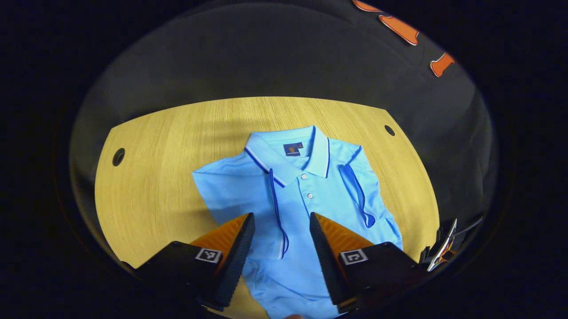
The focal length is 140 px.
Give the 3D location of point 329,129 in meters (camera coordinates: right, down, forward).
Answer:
(0.116, -0.095, 0.331)

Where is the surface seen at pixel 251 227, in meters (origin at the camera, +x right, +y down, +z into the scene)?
(-0.033, 0.077, 0.132)

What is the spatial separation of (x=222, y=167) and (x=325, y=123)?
0.270 m

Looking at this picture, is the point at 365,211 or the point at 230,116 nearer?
the point at 365,211

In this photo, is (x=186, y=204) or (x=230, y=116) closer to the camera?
(x=186, y=204)

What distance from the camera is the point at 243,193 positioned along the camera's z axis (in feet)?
0.699

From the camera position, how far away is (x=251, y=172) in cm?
23.5

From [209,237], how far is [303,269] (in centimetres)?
17.0

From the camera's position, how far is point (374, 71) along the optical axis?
24.8cm

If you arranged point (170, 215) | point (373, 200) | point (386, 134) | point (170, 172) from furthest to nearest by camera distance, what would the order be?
point (386, 134), point (373, 200), point (170, 172), point (170, 215)

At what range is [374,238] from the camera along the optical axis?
20.2 cm

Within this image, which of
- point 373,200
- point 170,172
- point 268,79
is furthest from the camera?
point 268,79

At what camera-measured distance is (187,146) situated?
237mm

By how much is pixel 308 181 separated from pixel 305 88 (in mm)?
282

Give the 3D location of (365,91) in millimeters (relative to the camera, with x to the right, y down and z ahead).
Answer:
(271, -265, 347)

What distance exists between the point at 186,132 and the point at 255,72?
0.692 feet

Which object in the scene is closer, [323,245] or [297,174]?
[323,245]

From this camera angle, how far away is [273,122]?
30.8 centimetres

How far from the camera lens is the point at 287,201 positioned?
0.219m

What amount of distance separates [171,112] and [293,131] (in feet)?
1.062

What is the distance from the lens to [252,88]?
0.304 metres

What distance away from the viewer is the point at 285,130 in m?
0.290

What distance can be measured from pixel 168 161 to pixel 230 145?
0.136 metres
